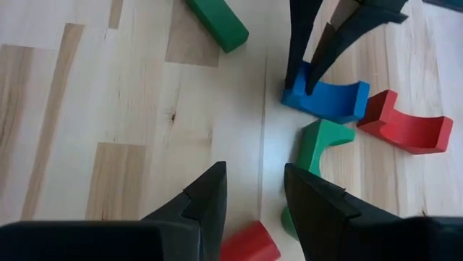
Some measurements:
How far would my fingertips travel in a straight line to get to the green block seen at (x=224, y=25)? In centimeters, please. 14.3 cm
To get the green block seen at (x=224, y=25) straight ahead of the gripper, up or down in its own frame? Up
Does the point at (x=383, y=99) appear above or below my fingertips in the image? Above
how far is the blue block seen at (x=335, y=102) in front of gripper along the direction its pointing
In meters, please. 0.099 m
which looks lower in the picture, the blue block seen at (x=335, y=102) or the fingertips The fingertips
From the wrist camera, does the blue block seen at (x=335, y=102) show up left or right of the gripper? Right
